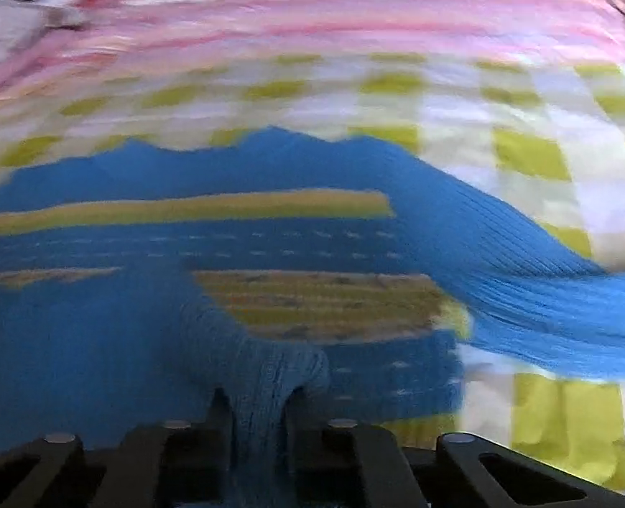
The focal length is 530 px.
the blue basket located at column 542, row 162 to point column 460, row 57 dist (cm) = not visible
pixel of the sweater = column 188, row 249
